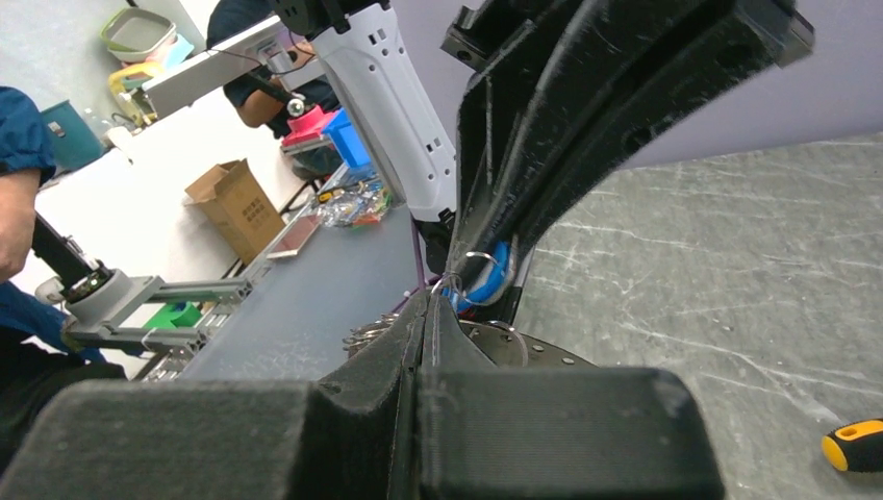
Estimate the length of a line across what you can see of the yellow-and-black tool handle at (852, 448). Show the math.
True size ≈ 2.8 cm
Edge pixels: (852, 424), (852, 471)
Apparent size = 471 - 424 = 47 px
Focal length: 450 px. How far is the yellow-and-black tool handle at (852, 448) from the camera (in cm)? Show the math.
Distance = focal length · true size / apparent size = 450 · 2.8 / 47 = 26.8 cm
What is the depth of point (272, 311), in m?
0.72
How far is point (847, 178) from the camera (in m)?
0.50
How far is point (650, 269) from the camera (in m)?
0.50
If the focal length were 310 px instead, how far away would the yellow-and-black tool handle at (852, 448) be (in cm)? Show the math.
Distance = focal length · true size / apparent size = 310 · 2.8 / 47 = 18.5 cm
